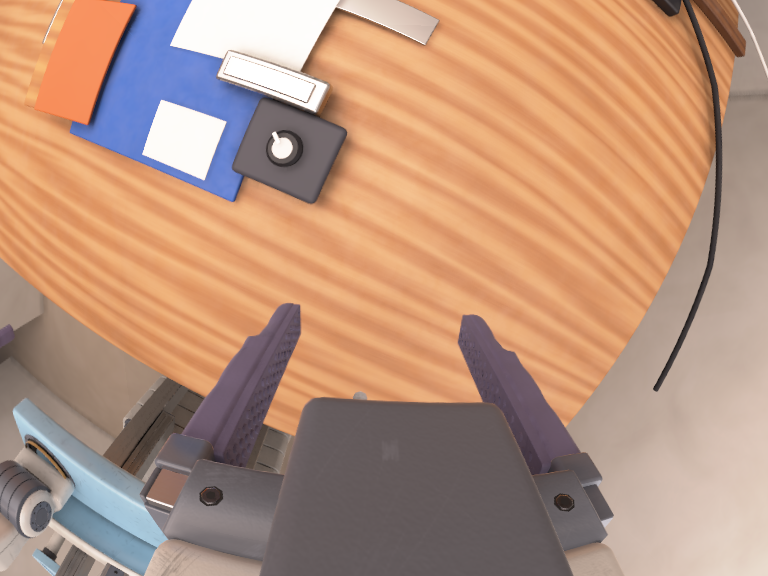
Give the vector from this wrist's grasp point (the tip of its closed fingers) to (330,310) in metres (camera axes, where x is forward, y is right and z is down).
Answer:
(0.334, -0.079, 0.016)

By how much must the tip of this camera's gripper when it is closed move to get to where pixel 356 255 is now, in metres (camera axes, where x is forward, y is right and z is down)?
(0.307, -0.038, -0.065)

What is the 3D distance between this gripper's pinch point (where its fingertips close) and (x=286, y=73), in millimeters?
353

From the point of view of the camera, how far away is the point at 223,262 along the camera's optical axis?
1.551ft

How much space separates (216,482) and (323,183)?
0.405 meters

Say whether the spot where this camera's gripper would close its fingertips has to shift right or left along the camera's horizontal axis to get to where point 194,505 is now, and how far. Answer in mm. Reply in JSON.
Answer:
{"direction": "left", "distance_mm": 32}

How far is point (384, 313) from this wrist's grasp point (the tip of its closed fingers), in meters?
0.338

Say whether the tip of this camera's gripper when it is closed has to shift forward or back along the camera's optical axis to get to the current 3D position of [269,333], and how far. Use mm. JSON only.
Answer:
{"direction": "back", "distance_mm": 38}

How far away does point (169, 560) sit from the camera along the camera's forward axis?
32mm

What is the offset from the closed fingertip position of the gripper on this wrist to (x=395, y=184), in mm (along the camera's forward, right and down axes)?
(275, 17, -160)

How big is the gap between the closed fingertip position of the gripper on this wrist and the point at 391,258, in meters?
0.316

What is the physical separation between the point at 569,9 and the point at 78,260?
38.54 inches

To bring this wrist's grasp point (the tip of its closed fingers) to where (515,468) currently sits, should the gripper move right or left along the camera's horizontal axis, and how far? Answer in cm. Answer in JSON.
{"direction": "right", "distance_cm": 1.8}

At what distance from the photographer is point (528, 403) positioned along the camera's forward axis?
97 mm

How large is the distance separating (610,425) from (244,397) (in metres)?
1.617

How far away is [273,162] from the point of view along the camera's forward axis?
1.271 feet

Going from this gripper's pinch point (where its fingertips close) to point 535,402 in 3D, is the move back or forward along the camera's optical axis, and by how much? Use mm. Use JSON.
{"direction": "back", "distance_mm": 70}

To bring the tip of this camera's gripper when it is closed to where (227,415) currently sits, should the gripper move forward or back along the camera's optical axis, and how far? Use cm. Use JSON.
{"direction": "back", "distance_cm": 8.6}

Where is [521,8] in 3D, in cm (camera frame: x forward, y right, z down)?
(35.0, 20.7, -42.0)

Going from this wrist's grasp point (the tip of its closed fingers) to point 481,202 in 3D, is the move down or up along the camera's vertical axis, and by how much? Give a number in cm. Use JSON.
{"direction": "up", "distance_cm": 14.0}
